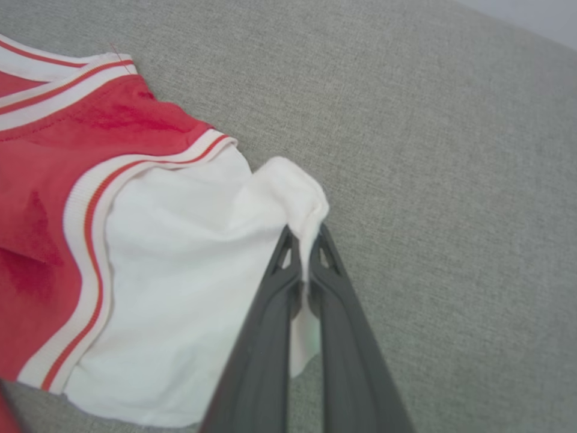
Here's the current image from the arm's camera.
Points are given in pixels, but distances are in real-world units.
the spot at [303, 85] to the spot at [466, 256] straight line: 143 millimeters.
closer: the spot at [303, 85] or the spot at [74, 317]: The spot at [74, 317].
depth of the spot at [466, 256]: 161 millimeters.
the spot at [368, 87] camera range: 190 millimeters.
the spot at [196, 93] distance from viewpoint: 177 millimeters.
